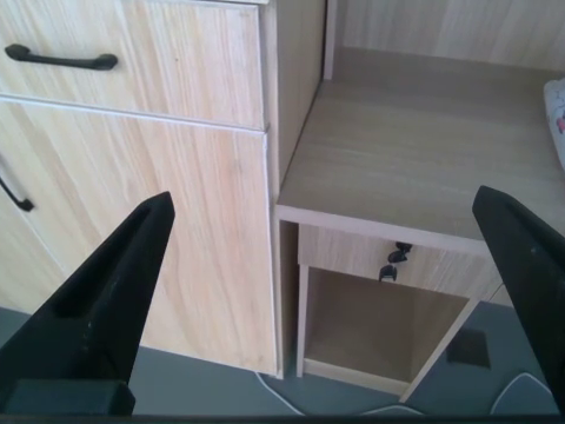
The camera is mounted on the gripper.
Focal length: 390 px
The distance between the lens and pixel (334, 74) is 26.0 in.
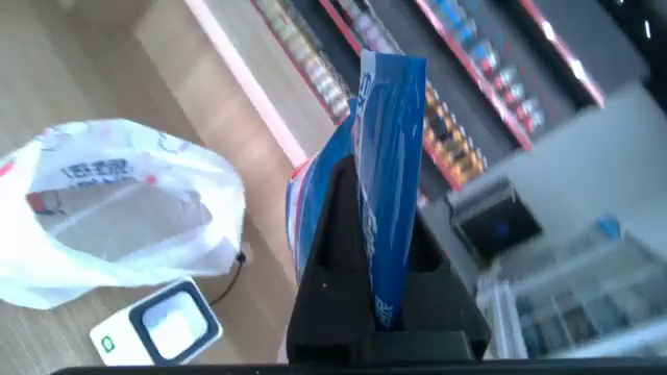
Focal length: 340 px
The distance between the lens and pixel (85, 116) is 19.2 in.
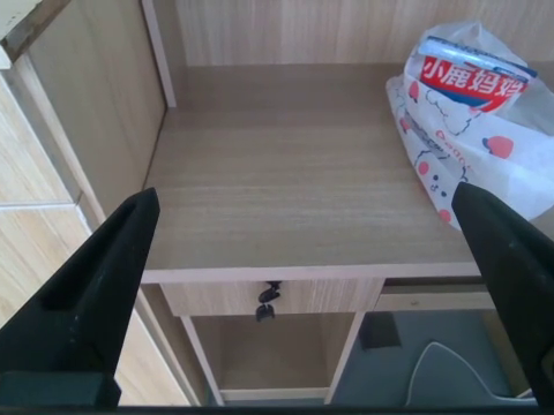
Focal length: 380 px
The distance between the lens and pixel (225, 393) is 32.8 in.
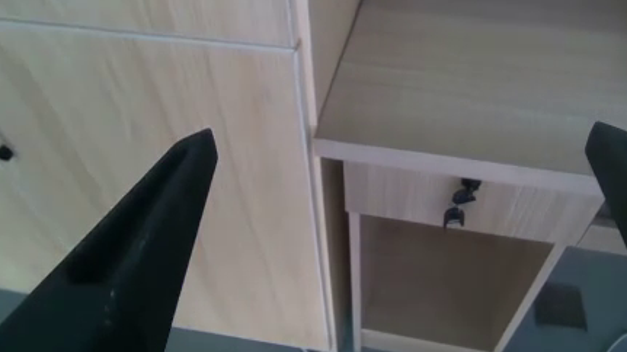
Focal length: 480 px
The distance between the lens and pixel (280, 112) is 18.0 in.
